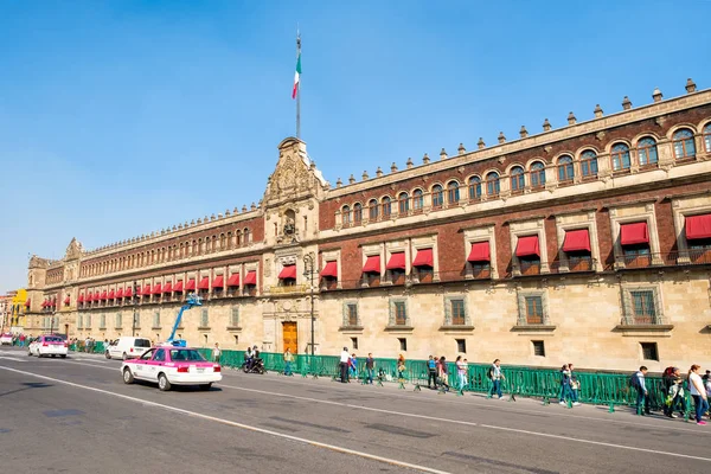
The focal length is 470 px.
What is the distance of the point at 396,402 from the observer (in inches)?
675

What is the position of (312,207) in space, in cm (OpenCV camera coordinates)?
(-351, -236, 3834)

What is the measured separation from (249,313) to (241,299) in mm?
1803

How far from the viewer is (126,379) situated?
1991 cm

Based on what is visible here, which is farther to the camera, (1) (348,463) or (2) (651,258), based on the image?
(2) (651,258)

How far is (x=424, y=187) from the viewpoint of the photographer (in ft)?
104

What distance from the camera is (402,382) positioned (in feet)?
76.2

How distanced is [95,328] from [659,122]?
67853 millimetres

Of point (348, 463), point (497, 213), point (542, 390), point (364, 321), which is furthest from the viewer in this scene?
point (364, 321)

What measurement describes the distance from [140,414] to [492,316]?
66.0 ft

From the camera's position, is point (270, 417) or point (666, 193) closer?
point (270, 417)

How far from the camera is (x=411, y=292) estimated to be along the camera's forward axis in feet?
102

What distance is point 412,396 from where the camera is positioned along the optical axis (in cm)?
1980

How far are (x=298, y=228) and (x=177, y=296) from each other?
20.0m

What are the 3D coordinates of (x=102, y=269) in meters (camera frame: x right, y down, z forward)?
(-35.51, 4.57, 66.25)

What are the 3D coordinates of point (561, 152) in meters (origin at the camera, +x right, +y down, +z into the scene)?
(11.34, -4.67, 26.03)

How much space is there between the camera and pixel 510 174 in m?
27.7

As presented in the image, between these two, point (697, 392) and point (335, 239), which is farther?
point (335, 239)

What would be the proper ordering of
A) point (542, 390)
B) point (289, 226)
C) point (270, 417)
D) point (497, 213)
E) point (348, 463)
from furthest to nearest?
point (289, 226)
point (497, 213)
point (542, 390)
point (270, 417)
point (348, 463)

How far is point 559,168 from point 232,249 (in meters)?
30.2

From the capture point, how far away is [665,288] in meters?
22.0

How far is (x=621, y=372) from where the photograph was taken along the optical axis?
22.6 metres

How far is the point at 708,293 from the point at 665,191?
5038 mm
